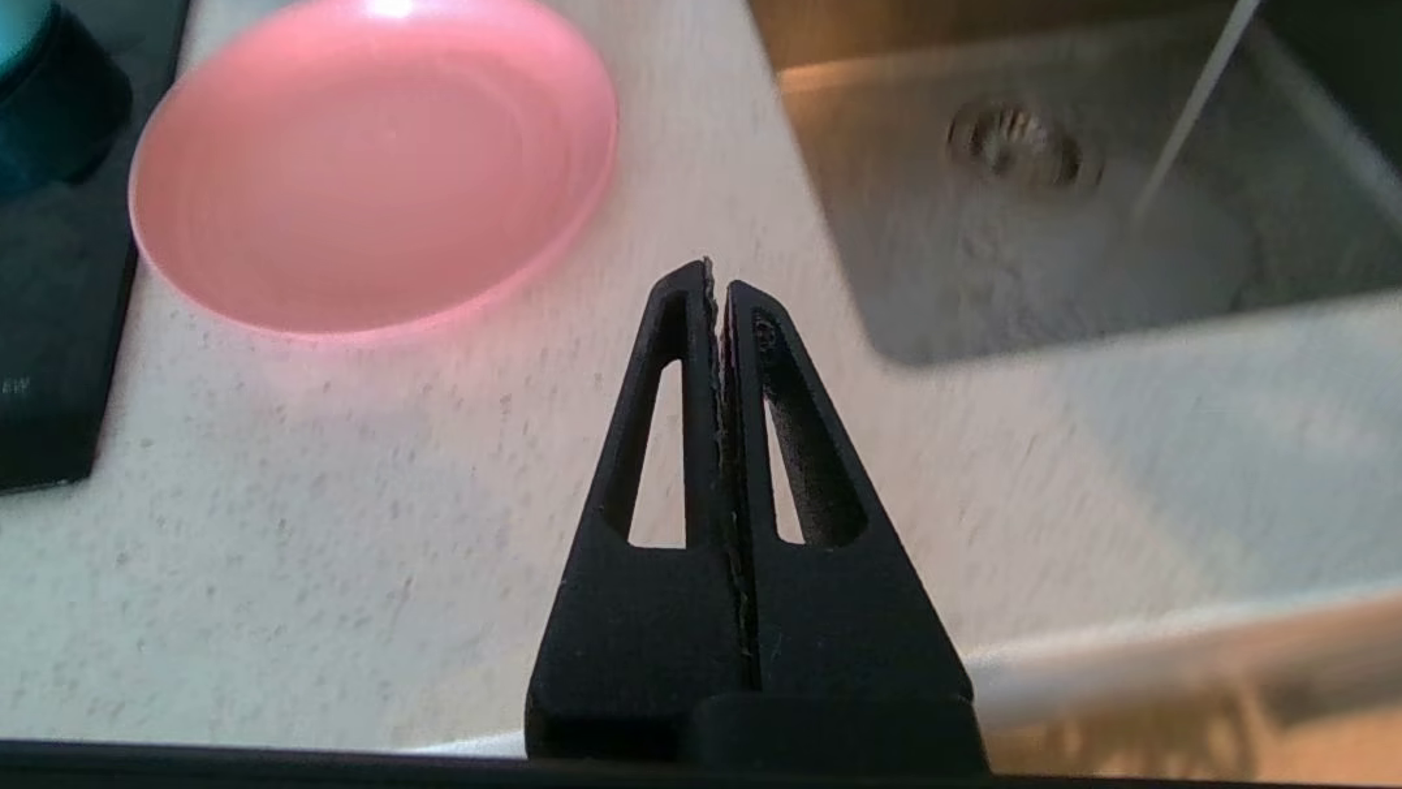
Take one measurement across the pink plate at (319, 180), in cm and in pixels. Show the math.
Actual size: about 20.0 cm
Edges: (140, 249), (605, 72)
Size in the image = sqrt((605 - 140)^2 + (249 - 72)^2) = 498 px
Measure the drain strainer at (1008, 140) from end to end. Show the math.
Actual size: about 11.3 cm
Edges: (954, 116), (1096, 181)
Size in the image = sqrt((1096 - 954)^2 + (181 - 116)^2) = 156 px
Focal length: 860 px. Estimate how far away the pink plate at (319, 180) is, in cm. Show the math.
Distance = focal length * actual size / size in the image = 860 * 20.0 / 498 = 34.5 cm
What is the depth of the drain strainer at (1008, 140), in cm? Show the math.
Distance = focal length * actual size / size in the image = 860 * 11.3 / 156 = 62.3 cm
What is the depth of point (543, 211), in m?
0.353
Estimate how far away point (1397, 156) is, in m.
0.611
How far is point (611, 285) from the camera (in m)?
0.339
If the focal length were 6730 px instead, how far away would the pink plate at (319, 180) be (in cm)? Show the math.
Distance = focal length * actual size / size in the image = 6730 * 20.0 / 498 = 270.3 cm
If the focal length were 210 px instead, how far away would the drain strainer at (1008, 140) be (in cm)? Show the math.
Distance = focal length * actual size / size in the image = 210 * 11.3 / 156 = 15.2 cm
